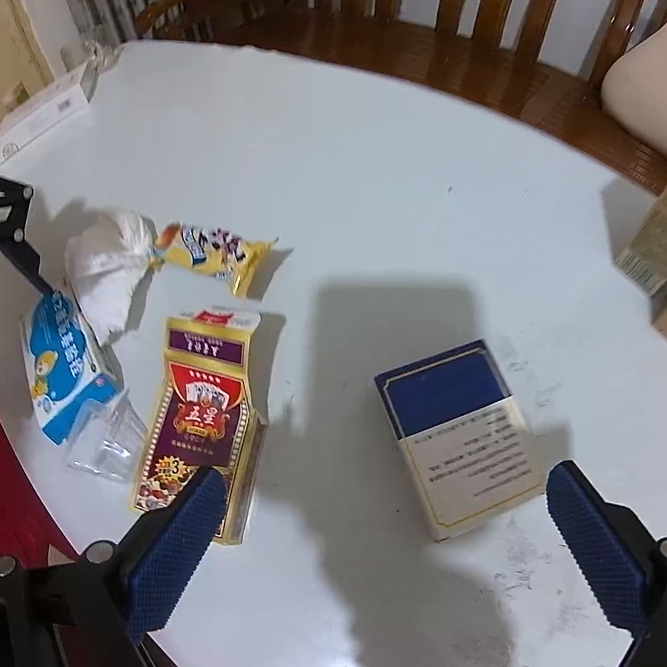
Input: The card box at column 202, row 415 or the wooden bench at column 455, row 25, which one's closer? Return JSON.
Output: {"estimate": "card box"}
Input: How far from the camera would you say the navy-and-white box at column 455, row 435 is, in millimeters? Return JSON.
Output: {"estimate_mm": 180}
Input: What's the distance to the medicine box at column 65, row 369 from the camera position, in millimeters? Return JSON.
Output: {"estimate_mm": 186}
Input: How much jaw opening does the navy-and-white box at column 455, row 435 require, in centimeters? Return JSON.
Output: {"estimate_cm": 5.9}
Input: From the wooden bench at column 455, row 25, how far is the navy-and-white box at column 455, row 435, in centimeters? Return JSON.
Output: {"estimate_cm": 119.1}
